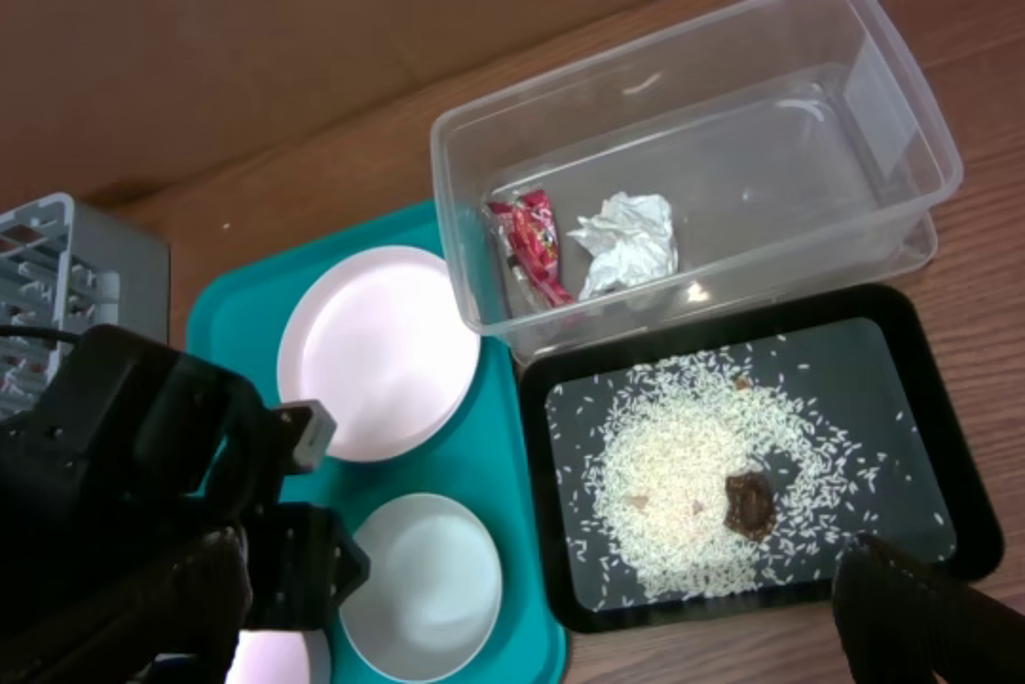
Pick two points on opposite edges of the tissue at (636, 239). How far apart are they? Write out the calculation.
True span ≈ 6.6 cm
Edge pixels: (588, 248), (672, 233)
Apparent span = √((672 − 588)² + (248 − 233)²) = 85 px
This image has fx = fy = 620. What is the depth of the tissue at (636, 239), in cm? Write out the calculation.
Distance from the camera = focal length × true span ÷ apparent span = 620 × 6.6 ÷ 85 = 48.1 cm
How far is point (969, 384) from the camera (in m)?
0.404
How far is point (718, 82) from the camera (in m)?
0.493
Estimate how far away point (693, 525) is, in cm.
41.8
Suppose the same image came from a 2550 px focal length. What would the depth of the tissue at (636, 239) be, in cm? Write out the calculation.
Distance from the camera = focal length × true span ÷ apparent span = 2550 × 6.6 ÷ 85 = 198.0 cm
